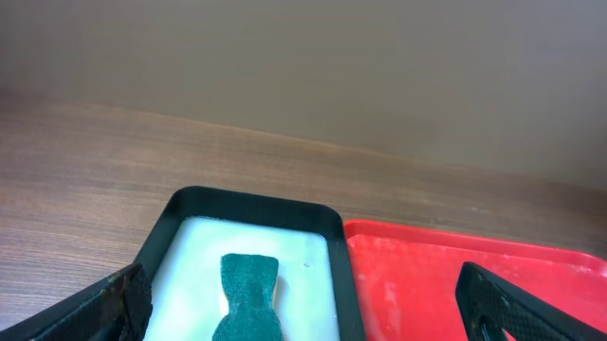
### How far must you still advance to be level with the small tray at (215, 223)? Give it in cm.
22.2 cm

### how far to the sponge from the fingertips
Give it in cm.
19.0 cm

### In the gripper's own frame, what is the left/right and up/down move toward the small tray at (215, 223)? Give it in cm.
left 10.2 cm; down 13.8 cm

